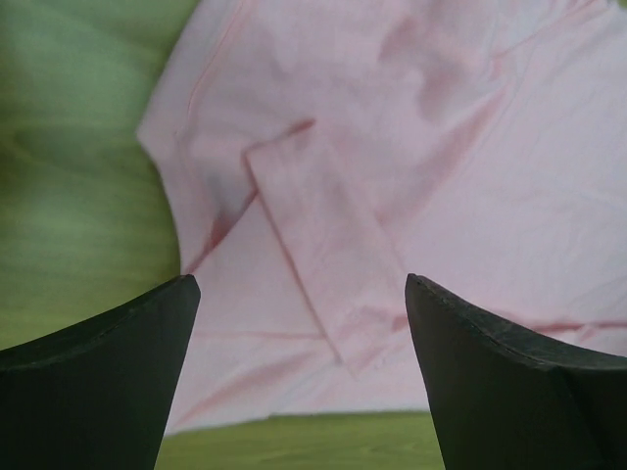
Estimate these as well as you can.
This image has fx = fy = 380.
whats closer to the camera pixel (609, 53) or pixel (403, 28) Pixel (403, 28).
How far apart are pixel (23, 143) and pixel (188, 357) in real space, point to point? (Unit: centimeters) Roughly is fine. About 15 centimetres.
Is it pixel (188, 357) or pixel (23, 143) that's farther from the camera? Pixel (188, 357).
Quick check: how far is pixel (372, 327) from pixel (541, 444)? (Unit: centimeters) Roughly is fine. About 21 centimetres.
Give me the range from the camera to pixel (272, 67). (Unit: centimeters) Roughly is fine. About 19 centimetres.
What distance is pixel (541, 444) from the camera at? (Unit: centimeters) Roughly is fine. About 7 centimetres.
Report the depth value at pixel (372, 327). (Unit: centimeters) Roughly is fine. About 28 centimetres.
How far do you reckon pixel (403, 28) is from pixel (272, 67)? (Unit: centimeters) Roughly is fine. About 7 centimetres.
